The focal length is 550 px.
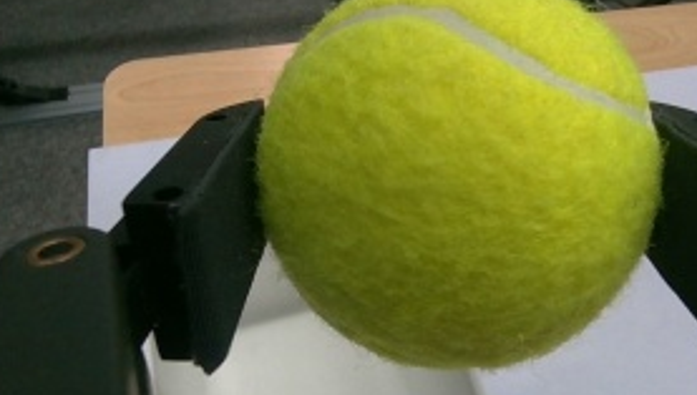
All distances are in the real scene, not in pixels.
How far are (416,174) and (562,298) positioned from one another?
2.9cm

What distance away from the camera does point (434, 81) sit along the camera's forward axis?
0.076 meters

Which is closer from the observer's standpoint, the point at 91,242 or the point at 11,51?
the point at 91,242

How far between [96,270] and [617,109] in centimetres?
7.6

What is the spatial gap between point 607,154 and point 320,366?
0.217m

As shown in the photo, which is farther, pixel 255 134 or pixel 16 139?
pixel 16 139

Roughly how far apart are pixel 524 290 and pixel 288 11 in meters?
1.559

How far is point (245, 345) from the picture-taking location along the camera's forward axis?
0.903 ft

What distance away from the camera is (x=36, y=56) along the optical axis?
55.20 inches

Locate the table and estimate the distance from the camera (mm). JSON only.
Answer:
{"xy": [195, 94], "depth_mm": 400}

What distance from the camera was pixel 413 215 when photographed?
0.078 m

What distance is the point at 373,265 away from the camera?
83mm

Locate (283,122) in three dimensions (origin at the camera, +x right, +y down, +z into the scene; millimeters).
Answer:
(-10, -12, 90)

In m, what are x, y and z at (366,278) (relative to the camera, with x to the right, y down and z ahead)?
(0.003, 0.012, 0.085)

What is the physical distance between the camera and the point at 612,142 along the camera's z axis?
0.254ft

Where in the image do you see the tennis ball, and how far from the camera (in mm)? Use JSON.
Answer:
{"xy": [459, 169], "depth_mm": 75}

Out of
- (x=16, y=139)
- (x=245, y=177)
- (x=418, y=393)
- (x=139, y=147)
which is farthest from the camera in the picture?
(x=16, y=139)

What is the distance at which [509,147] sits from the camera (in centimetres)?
7.4

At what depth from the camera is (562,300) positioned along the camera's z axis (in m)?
0.080
